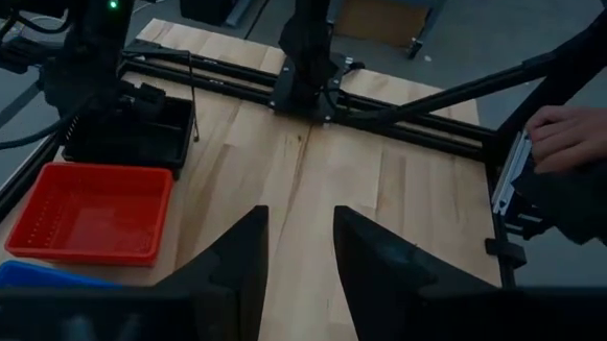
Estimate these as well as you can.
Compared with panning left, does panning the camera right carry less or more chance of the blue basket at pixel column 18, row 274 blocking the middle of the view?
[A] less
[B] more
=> [A]
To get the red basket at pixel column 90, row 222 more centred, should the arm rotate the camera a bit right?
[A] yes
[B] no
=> [B]
